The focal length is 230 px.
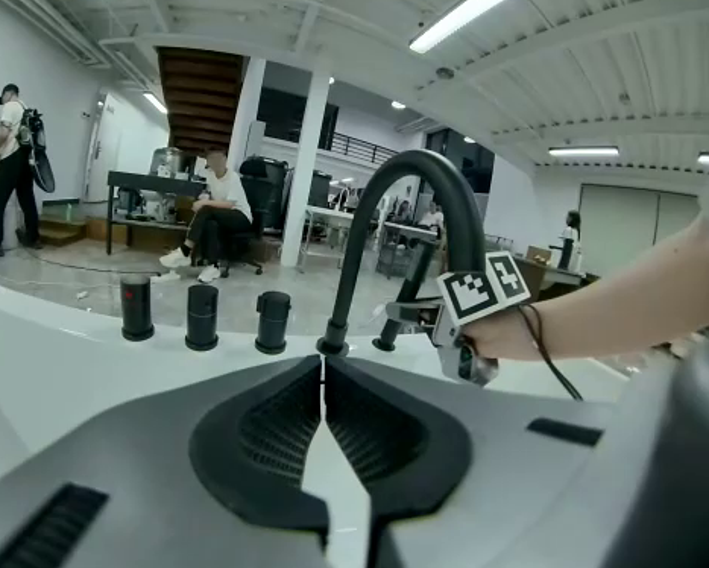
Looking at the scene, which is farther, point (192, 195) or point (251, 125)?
point (251, 125)

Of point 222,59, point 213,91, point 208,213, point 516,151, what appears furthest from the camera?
point 516,151

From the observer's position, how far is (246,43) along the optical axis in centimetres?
162.0

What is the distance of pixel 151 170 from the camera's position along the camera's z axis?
94.84 inches

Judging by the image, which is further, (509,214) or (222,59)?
(509,214)

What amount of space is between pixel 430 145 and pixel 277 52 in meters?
4.880

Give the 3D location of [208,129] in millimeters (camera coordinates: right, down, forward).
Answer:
(-2578, -2724, 3012)

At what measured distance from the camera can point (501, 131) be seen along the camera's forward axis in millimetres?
3407

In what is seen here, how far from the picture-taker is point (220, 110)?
2.732 m

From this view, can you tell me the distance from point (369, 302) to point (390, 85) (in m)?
3.077

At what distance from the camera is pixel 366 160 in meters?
5.369

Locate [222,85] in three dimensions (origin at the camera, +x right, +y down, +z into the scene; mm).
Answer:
(-1944, -2979, 2319)

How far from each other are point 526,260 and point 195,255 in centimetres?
257.0

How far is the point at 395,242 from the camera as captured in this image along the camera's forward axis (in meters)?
3.480

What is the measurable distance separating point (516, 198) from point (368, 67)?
4.428 meters

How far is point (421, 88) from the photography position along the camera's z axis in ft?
8.901

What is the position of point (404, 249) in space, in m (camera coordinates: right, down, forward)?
(0.830, -0.547, 3.752)

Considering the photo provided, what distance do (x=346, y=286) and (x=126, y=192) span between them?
3.606m

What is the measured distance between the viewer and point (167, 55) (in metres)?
1.561

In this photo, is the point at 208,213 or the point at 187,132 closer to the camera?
the point at 208,213

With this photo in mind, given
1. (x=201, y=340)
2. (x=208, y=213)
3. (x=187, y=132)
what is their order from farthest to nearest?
(x=187, y=132) > (x=208, y=213) > (x=201, y=340)

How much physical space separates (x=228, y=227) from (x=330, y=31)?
2599 mm

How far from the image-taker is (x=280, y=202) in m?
3.077
